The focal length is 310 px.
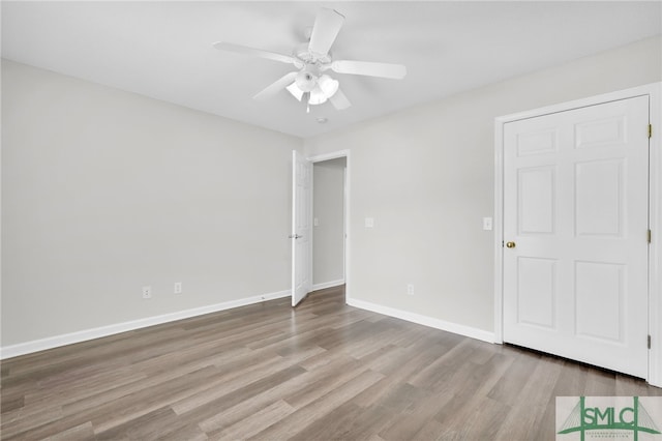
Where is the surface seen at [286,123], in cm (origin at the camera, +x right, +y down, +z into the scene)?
(-62, -133, 419)

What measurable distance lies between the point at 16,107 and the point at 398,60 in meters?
3.27

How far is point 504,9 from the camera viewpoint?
6.27ft

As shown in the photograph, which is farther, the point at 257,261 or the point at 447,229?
the point at 257,261

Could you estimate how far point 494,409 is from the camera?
74.0 inches

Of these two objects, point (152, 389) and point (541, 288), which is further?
point (541, 288)

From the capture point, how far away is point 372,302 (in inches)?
156

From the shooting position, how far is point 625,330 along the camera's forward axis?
228 cm

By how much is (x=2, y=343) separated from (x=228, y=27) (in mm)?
3121

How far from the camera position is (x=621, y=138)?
2309 mm

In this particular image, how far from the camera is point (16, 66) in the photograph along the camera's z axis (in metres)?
2.60

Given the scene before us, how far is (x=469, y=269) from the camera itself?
3.08m

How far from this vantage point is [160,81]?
2.94 metres

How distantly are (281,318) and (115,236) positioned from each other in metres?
1.96

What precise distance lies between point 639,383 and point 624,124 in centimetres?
188

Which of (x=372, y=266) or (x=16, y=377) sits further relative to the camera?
(x=372, y=266)

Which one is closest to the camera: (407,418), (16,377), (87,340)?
(407,418)

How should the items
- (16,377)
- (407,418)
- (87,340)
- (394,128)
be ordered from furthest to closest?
(394,128) > (87,340) > (16,377) > (407,418)

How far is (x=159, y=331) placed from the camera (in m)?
3.16

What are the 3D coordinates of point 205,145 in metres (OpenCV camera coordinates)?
(-1.56, -0.93, 3.80)

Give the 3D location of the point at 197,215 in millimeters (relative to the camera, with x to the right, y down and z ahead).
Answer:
(-1635, -57, 3727)

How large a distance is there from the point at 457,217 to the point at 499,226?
402 mm

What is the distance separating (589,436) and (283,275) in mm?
3684
